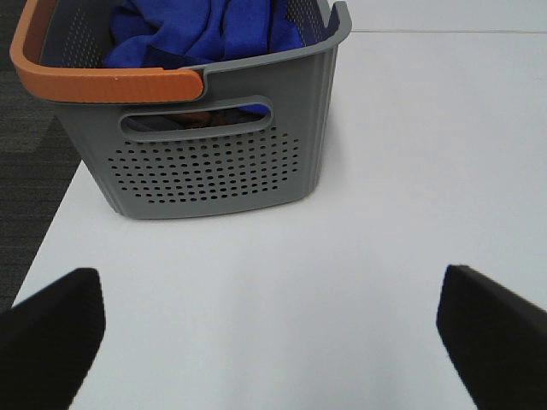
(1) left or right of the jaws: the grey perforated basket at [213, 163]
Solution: left
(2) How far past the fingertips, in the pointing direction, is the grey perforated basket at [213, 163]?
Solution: 26.0 centimeters
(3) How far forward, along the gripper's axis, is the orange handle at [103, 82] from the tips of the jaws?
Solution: 19.9 centimeters
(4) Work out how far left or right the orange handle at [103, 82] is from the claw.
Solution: left 11.3 centimeters
